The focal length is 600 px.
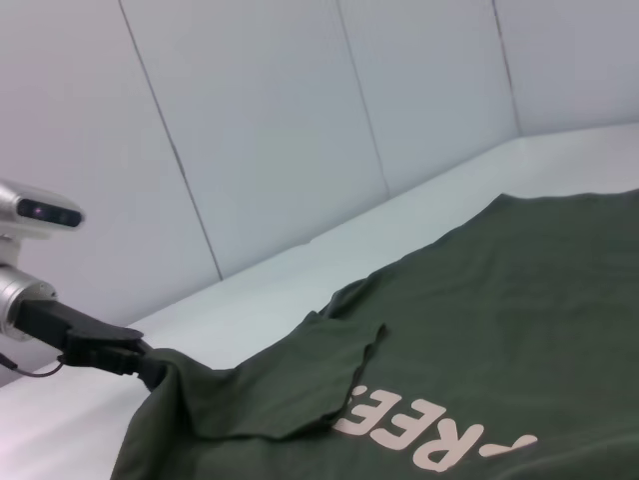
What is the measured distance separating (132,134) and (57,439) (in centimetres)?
46.6

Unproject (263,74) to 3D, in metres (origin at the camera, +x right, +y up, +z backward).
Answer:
(-0.105, 0.283, -1.027)

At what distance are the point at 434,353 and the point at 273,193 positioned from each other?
0.575 metres

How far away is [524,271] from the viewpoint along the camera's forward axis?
2.124 ft

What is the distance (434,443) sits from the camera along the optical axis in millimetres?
419

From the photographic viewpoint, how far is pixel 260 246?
104.6 cm

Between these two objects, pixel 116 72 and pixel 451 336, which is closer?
pixel 451 336

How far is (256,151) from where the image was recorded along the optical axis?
102.9cm

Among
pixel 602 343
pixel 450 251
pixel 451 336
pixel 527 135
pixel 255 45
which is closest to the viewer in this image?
pixel 602 343

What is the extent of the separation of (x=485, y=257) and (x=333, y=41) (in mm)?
562

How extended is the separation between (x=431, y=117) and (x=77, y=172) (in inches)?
27.38

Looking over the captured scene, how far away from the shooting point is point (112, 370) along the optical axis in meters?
0.568

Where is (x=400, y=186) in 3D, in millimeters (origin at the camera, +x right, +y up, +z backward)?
(151, 110, -1208)

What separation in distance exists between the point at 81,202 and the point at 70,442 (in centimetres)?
39.2

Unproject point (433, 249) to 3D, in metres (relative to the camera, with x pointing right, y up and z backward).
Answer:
(0.146, -0.011, -0.815)

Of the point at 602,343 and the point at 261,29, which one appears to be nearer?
the point at 602,343

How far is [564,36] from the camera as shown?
1184 millimetres

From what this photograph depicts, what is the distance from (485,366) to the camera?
49.1 cm

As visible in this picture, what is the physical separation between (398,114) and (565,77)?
34.5cm

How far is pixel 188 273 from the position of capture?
979 mm

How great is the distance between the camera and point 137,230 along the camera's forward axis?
92.9 centimetres

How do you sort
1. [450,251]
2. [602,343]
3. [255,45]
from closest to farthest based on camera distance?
[602,343] < [450,251] < [255,45]

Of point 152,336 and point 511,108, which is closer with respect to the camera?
point 152,336
